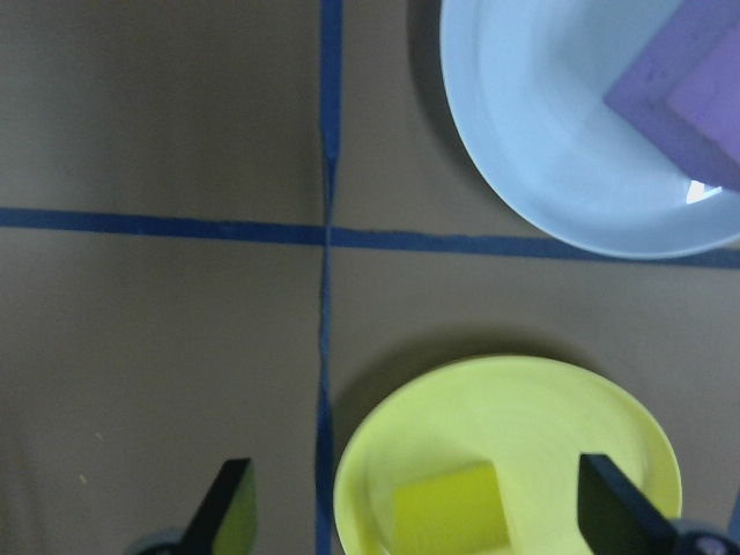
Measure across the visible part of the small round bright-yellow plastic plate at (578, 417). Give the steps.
True size ≈ 17.5 cm
Edge pixels: (342, 455), (674, 455)
Apparent size = 674 - 342 = 332 px
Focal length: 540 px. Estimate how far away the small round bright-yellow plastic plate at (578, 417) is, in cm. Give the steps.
Depth = focal length * true size / apparent size = 540 * 17.5 / 332 = 28.5 cm
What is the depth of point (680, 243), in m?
0.25
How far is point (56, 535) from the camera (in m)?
0.34
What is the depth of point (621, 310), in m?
0.27
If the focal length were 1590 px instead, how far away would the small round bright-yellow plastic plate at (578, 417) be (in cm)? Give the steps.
Depth = focal length * true size / apparent size = 1590 * 17.5 / 332 = 83.8 cm
